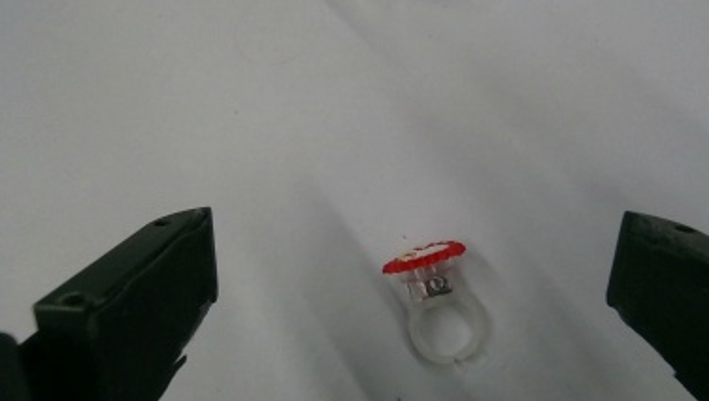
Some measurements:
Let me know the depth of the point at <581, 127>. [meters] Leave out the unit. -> 0.129
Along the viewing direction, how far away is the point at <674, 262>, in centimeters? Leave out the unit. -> 7.0
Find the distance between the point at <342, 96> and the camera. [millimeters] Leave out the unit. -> 153
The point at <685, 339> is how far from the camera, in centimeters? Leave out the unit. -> 7.0
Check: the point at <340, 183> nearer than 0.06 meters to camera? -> no
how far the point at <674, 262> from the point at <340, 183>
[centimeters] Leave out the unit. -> 9.6
